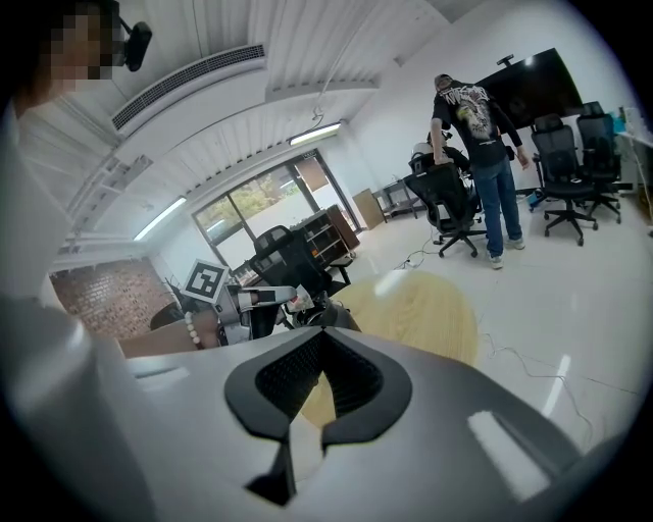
The straight-line distance between the spot at pixel (355, 140) and the teapot located at (335, 318) is 4.43 m.
The distance of the spot at pixel (350, 129) from the tea bag located at (299, 299) is about 4.52 m.
In this photo, of the spot at pixel (187, 257) and the tea bag located at (299, 299), the more distant one is the spot at pixel (187, 257).
The camera sees the teapot located at (335, 318) at a depth of 0.30 m.
